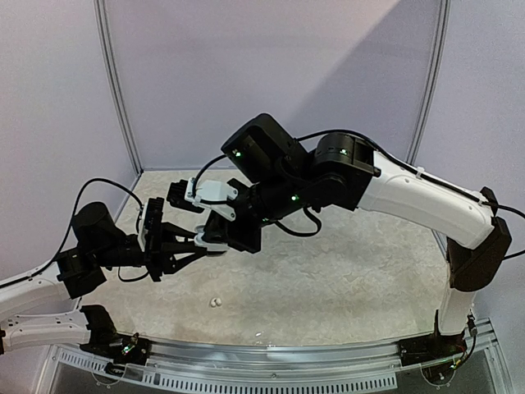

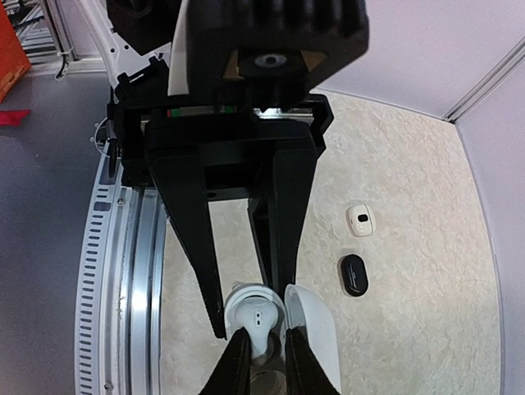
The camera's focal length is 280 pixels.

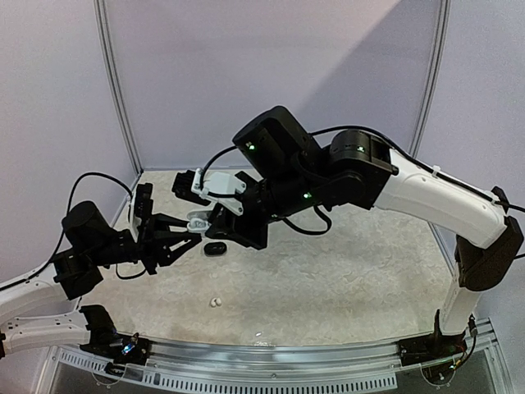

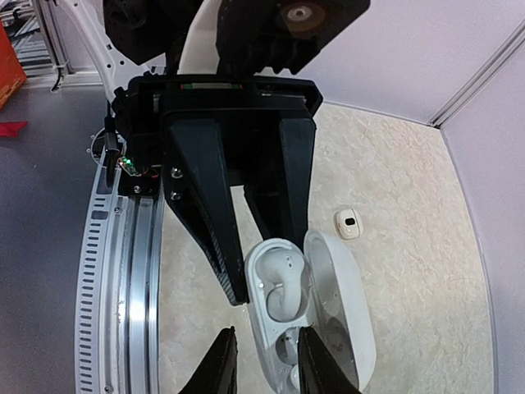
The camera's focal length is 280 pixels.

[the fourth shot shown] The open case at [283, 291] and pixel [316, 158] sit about 0.461m from each other.
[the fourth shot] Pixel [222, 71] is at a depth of 0.125m.
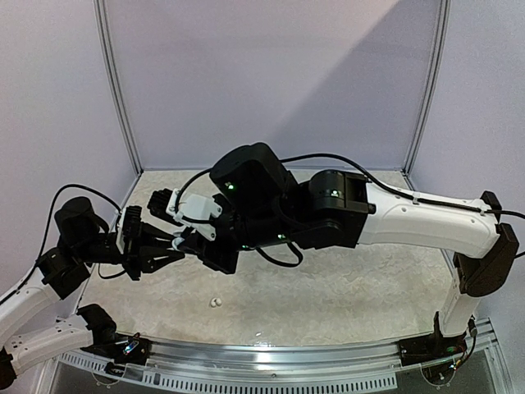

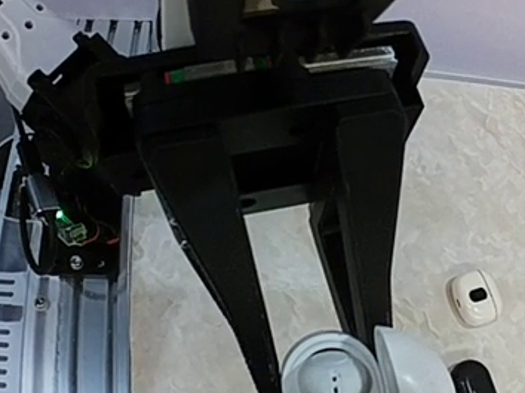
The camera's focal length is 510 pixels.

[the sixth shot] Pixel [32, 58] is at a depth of 0.311m.
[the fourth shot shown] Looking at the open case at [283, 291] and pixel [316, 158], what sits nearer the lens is the open case at [283, 291].
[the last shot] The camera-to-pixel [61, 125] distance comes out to 0.333m.
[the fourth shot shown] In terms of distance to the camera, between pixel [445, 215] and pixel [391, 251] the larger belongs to pixel [445, 215].
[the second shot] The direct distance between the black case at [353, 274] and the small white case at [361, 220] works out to 0.097m.
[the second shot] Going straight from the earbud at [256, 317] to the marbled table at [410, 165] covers 0.560m.
